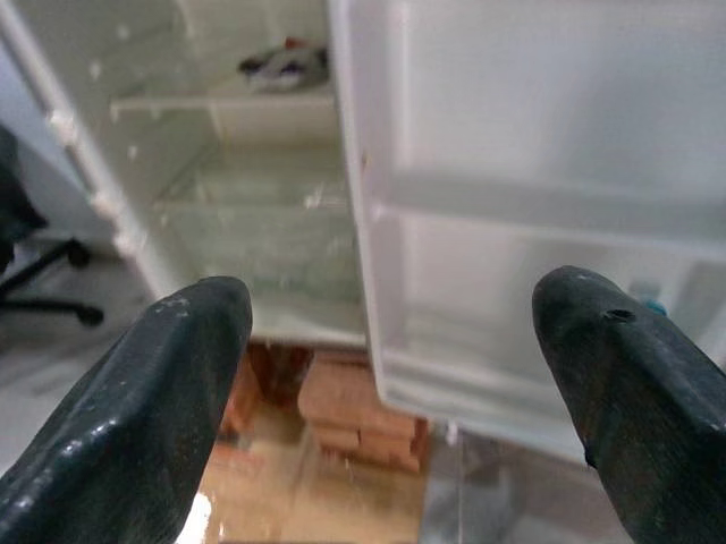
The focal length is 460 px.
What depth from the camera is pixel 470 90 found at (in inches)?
15.14

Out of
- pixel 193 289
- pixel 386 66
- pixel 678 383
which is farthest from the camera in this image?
pixel 386 66

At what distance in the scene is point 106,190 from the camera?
0.72 metres

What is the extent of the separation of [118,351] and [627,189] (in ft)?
1.43

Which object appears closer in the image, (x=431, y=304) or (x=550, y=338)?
(x=550, y=338)

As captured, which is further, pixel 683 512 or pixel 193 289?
pixel 193 289

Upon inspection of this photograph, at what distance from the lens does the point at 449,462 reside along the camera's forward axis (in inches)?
36.44

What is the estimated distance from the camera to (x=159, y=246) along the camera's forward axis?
850mm

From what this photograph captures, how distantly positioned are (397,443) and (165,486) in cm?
84.5

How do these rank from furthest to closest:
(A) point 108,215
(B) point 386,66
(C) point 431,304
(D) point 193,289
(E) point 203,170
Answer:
1. (E) point 203,170
2. (A) point 108,215
3. (C) point 431,304
4. (B) point 386,66
5. (D) point 193,289

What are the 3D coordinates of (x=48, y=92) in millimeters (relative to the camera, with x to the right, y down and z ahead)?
(-424, -238, 616)

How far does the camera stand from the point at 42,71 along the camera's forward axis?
0.60 metres

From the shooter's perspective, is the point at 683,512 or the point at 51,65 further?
the point at 51,65

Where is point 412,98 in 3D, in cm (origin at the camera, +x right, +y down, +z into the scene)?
(4.0, -15.1, 40.5)

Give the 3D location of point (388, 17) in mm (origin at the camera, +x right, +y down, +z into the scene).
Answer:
(17, -197, 358)

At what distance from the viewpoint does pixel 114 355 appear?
6.7 centimetres

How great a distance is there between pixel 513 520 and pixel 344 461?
1.099 feet

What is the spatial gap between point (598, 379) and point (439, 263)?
433 millimetres

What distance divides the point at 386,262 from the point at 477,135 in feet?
0.57

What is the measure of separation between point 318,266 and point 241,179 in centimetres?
23.7

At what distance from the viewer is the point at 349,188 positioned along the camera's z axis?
0.46 m

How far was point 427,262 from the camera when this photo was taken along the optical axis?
1.675 feet

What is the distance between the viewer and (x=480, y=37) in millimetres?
353
